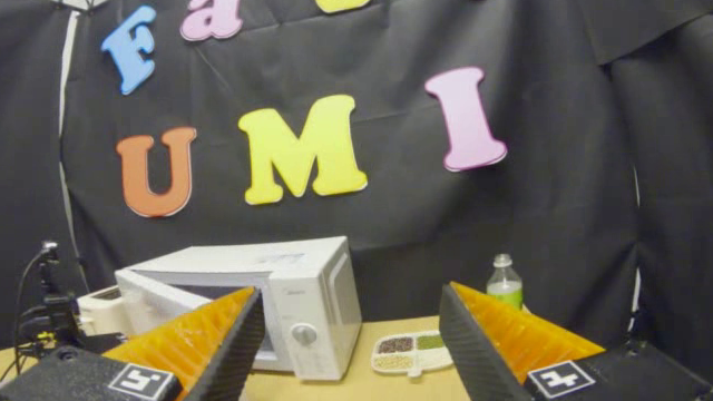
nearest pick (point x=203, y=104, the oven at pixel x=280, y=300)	The oven at pixel x=280, y=300.
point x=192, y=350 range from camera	100 mm.
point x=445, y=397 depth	470 mm.
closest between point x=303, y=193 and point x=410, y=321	Point x=410, y=321.
